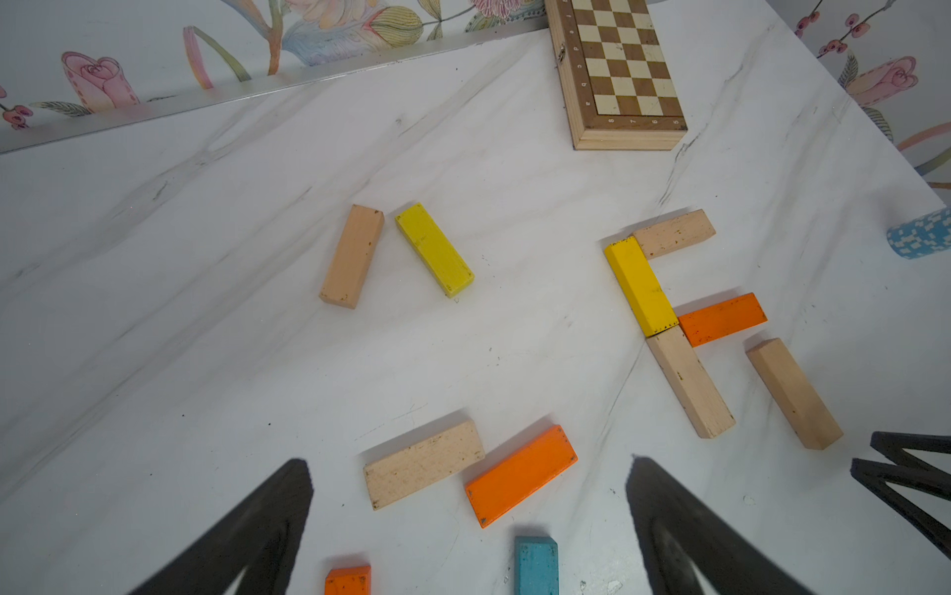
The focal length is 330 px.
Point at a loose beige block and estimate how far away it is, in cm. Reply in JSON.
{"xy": [425, 464], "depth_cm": 25.2}
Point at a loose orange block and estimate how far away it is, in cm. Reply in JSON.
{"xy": [520, 474], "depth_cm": 25.7}
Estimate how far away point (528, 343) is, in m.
0.303
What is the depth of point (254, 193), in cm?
32.2
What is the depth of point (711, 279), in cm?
34.4
